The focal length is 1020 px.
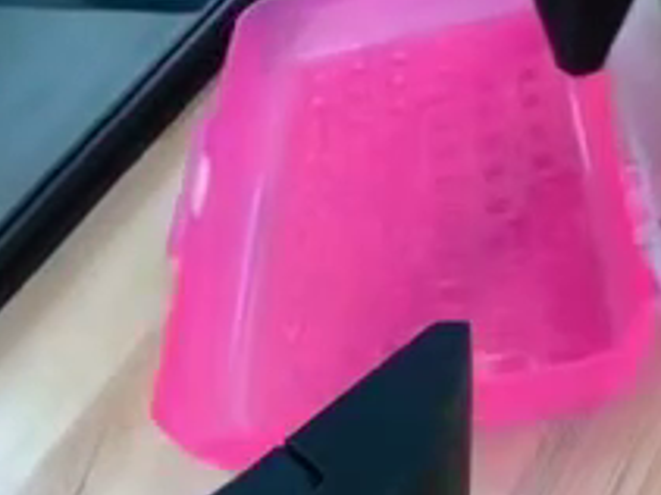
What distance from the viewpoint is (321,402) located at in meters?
0.313

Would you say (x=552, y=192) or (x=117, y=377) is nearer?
(x=552, y=192)

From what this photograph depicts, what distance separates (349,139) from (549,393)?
0.569 feet

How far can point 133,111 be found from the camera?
482 millimetres

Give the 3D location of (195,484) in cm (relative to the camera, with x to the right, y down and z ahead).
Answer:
(-3.9, 7.1, 32.2)

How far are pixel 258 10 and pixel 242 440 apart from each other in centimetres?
22.2

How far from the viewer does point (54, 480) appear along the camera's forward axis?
0.357 m

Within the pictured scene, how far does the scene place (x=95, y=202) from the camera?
1.545 feet

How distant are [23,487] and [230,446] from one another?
86mm

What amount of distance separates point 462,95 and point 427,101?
0.016m

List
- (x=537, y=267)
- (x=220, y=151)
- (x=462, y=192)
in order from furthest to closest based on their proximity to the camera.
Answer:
1. (x=220, y=151)
2. (x=462, y=192)
3. (x=537, y=267)

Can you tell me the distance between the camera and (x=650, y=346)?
0.262 m

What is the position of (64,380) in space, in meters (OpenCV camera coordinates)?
(-0.095, 0.048, 0.394)

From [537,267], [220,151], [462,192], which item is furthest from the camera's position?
[220,151]

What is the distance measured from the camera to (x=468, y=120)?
371mm

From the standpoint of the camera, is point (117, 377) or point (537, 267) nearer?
point (537, 267)

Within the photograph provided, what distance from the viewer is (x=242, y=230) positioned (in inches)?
15.50

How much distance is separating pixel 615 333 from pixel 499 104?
0.420ft

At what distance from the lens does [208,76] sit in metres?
0.499

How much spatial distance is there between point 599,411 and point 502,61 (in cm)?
17.1

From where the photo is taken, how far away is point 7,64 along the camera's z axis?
10.212ft

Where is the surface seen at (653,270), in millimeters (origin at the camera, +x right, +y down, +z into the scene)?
(85, 6, 259)
